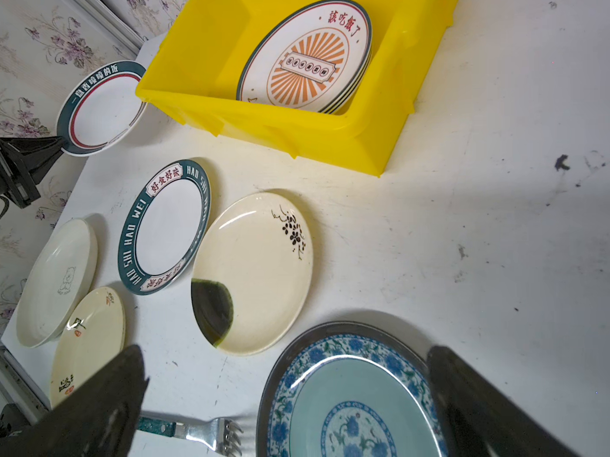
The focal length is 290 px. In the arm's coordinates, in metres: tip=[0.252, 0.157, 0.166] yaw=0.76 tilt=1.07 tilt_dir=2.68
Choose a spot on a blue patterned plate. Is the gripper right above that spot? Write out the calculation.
Blue patterned plate: pixel (345, 403)
Spot straight below the gripper: (392, 362)
Offset right in the image ≈ -0.041 m
Offset up in the image ≈ -0.026 m
Image right, in the arm's axes = (cos(yaw), sin(yaw)) = (cos(0.76), sin(0.76)) = (0.725, 0.689)
Image up, in the arm's axes = (-sin(yaw), cos(yaw)) = (-0.689, 0.725)
Move = offset right * image right + offset up * image up = -0.041 * (0.725, 0.689) + (-0.026) * (-0.689, 0.725) = (-0.012, -0.047) m
Goal = tip + move = (0.252, 0.157) + (-0.012, -0.047) = (0.240, 0.110) m
Distance to move = sqrt((-0.012)^2 + (-0.047)^2) = 0.049 m
Lined up (within 0.02 m)? 0.049 >= 0.02, so no
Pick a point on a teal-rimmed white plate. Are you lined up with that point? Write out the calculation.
Teal-rimmed white plate: pixel (165, 223)
Spot straight below the gripper: (392, 362)
Offset right in the image ≈ -0.286 m
Offset up in the image ≈ 0.165 m
Image right, in the arm's axes = (cos(yaw), sin(yaw)) = (cos(0.76), sin(0.76)) = (0.725, 0.689)
Image up, in the arm's axes = (-sin(yaw), cos(yaw)) = (-0.689, 0.725)
Move = offset right * image right + offset up * image up = -0.286 * (0.725, 0.689) + 0.165 * (-0.689, 0.725) = (-0.321, -0.077) m
Goal = tip + move = (0.252, 0.157) + (-0.321, -0.077) = (-0.069, 0.080) m
Distance to move = sqrt((-0.321)^2 + (-0.077)^2) = 0.330 m
Lined up (within 0.02 m)? 0.330 >= 0.02, so no
